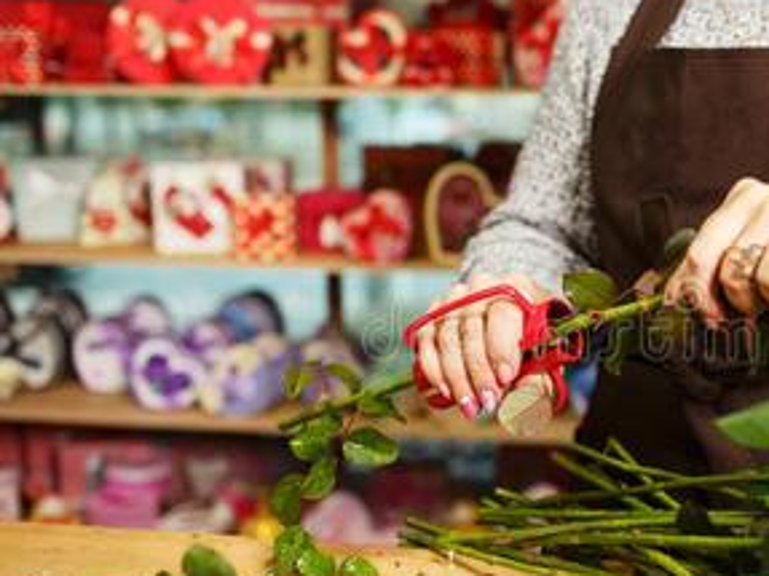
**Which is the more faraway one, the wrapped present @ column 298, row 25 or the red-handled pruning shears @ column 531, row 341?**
the wrapped present

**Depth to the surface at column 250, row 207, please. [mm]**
Roughly 3693 mm from the viewpoint.

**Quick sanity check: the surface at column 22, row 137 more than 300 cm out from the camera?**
Yes.

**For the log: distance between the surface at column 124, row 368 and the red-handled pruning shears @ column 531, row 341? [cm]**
Roughly 247.2 cm in a straight line.

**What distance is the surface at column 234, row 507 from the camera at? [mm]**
Roughly 3889 mm from the viewpoint.

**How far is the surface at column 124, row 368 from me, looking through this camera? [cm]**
It's 387.3 cm away.

